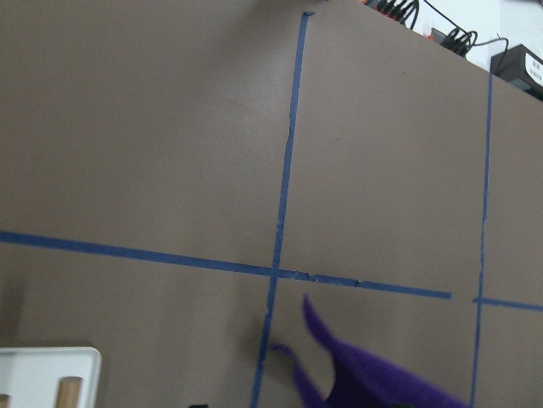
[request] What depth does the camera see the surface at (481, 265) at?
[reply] I'd say 66.6 cm.
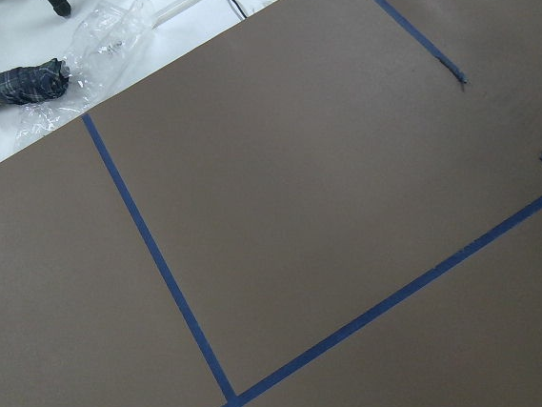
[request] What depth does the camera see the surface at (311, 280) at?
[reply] I'd say 45.2 cm.
